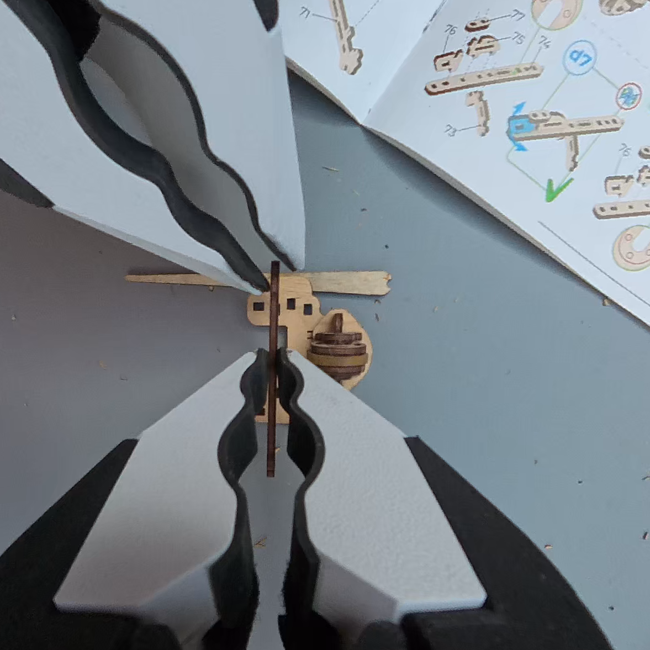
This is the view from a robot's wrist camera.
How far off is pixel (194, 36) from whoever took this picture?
Roughly 3.7 in from the viewpoint.
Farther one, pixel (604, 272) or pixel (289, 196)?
The farther one is pixel (604, 272).
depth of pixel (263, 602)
I'd estimate 6.9 in.
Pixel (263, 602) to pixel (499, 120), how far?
Straight line: 8.1 in.
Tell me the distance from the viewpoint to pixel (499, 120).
6.7 in.
